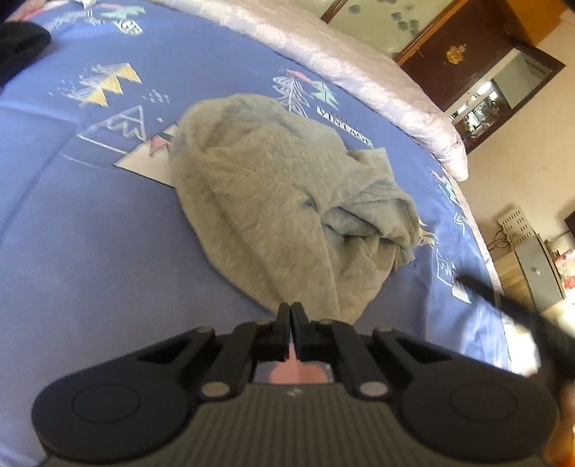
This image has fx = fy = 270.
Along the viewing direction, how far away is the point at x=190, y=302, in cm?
18.9 cm

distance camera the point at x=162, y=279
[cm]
18.6 cm

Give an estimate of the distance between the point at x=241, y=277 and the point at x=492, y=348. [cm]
61.1 cm

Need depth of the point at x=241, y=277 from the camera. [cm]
20.8 cm

